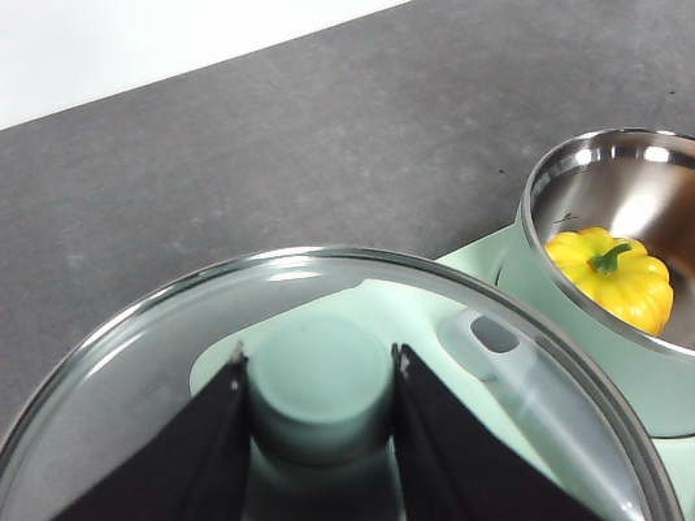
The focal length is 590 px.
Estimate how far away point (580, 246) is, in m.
0.347
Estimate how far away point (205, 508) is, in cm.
8.1
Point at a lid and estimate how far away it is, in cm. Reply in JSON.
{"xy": [361, 302], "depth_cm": 18.8}
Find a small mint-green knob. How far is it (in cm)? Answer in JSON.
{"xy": [321, 370], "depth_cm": 11.0}
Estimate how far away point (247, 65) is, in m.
0.644
